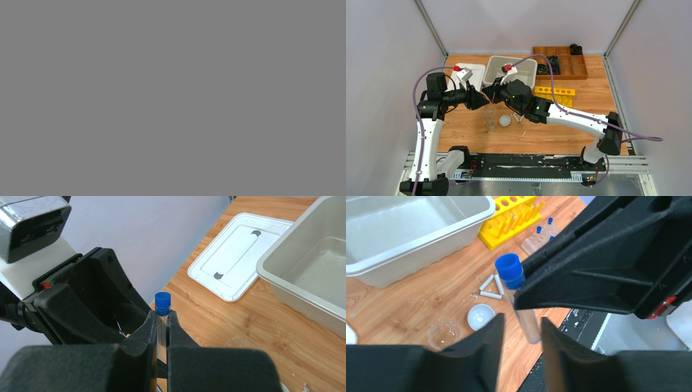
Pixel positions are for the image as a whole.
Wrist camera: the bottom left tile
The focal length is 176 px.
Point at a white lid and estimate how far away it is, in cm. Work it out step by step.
Location: (241, 252)
Endpoints: (208, 290), (267, 217)
Size in the image = √((267 - 208)² + (290 - 217)²) = 94 px
Actual size ≈ 29.9 cm
Depth = focal length · actual size / size in the image = 176 · 29.9 / 94 = 56.0 cm
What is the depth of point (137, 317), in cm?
17.7
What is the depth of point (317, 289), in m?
0.390
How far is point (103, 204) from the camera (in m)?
0.472
